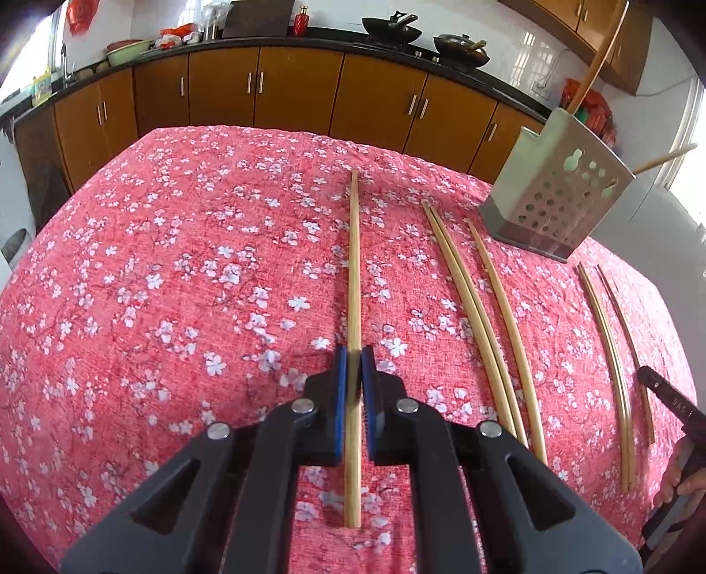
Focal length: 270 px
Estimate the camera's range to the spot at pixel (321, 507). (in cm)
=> 8.3 centimetres.
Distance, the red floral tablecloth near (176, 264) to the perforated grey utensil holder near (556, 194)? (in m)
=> 0.303 metres.
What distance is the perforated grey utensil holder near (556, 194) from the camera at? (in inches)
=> 7.2 inches.
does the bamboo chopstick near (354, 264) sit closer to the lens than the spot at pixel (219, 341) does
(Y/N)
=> N.
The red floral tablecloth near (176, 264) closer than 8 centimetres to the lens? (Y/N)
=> N.
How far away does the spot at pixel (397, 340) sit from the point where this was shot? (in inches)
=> 5.6 inches.
